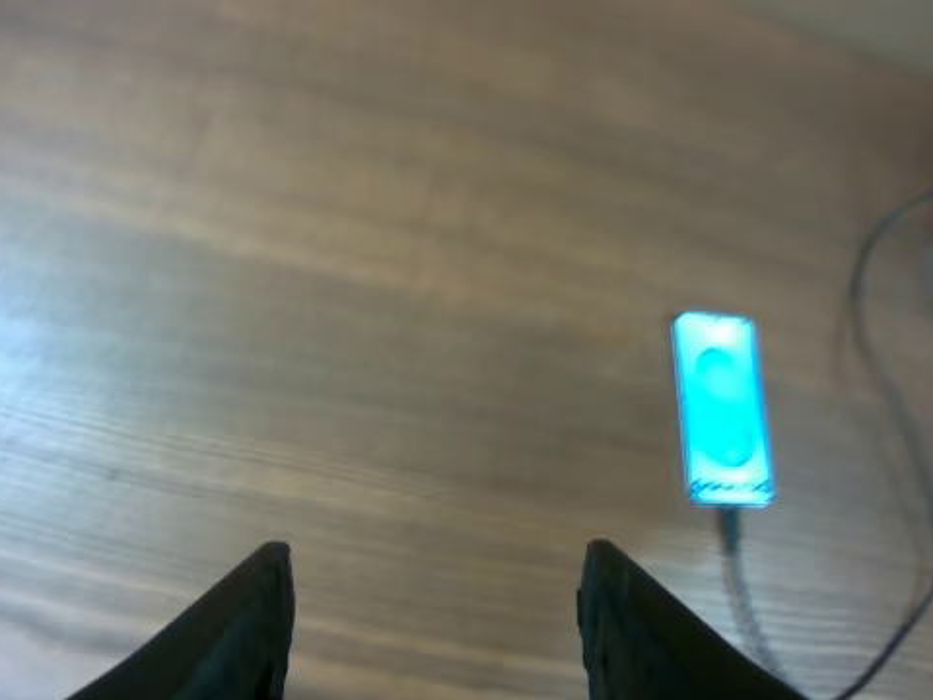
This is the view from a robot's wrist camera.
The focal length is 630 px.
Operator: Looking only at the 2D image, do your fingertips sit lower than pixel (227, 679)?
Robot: No.
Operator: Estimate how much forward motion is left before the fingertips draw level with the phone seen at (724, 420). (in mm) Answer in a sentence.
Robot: Along where the gripper points, the separation between its tips and the phone seen at (724, 420) is 333 mm.
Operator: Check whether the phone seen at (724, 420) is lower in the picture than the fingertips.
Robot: No.
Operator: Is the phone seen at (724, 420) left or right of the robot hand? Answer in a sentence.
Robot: To center on the phone seen at (724, 420), the arm must translate right.
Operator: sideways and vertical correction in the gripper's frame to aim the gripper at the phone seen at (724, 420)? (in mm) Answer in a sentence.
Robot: In the tool frame, pointing the fingers straight at the phone seen at (724, 420) calls for a shift of 212 mm to the right and 184 mm down.
